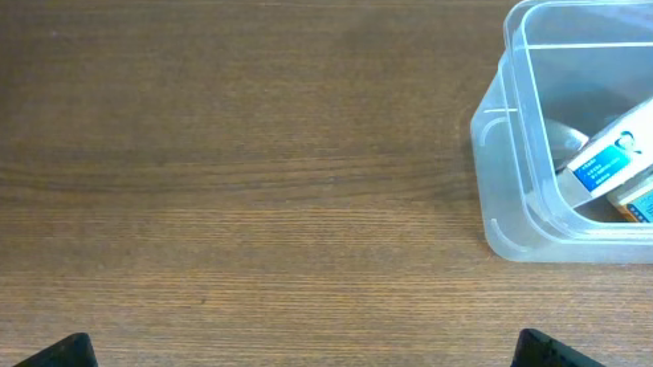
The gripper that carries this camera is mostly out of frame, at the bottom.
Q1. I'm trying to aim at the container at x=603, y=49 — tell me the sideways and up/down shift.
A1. right by 17.7 centimetres and up by 4.3 centimetres

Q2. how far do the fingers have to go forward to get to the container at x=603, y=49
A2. roughly 19.9 centimetres

